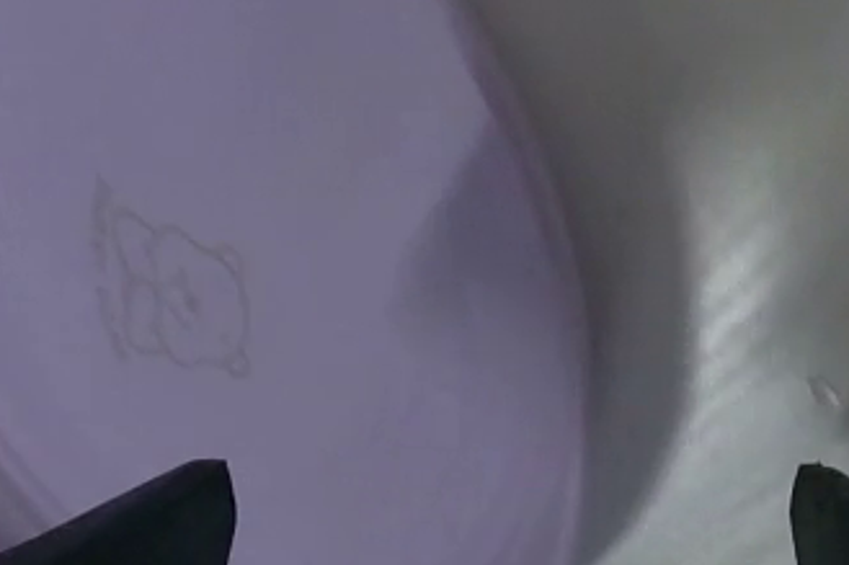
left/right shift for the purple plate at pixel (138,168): left 8 centimetres
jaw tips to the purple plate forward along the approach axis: 7 centimetres
